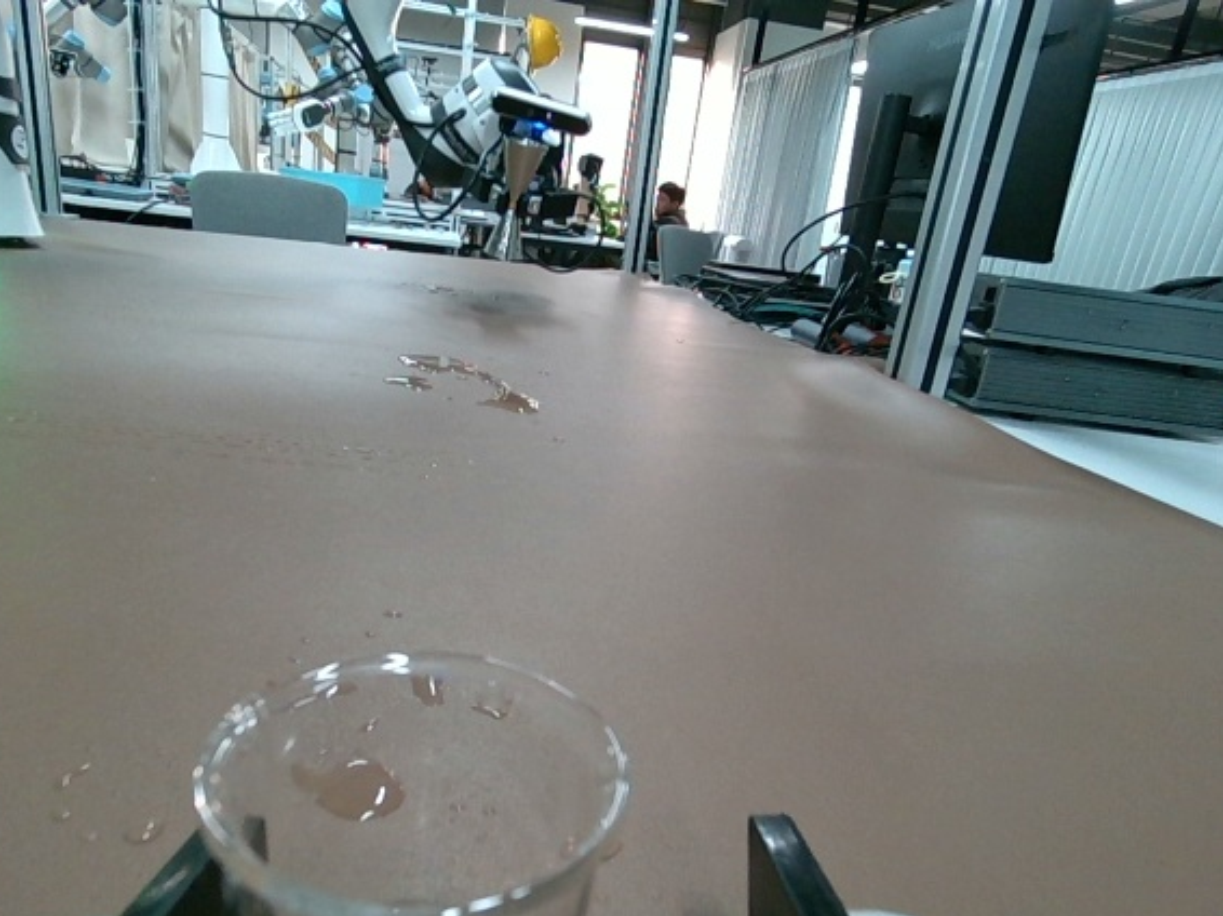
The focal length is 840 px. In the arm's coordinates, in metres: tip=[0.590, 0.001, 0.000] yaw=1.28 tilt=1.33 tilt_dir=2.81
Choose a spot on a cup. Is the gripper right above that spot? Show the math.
Cup: at (409, 811)
Going straight down, the gripper lands at: (499, 862)
Gap right in the picture ≈ -0.020 m
Gap up in the picture ≈ 0.011 m
Picture right, in the arm's axes = (cos(yaw), sin(yaw)) = (cos(1.28), sin(1.28)) = (0.287, 0.958)
Picture up, in the arm's axes = (-sin(yaw), cos(yaw)) = (-0.958, 0.287)
Move = gap right × picture right + gap up × picture up = -0.020 × (0.287, 0.958) + 0.011 × (-0.958, 0.287) = (-0.016, -0.016) m
New position = tip + move = (0.590, 0.001) + (-0.016, -0.016) = (0.574, -0.015) m
Distance to move = √((-0.016)² + (-0.016)²) = 0.023 m
Lined up (within 0.02 m)? 0.023 ≥ 0.02, so no
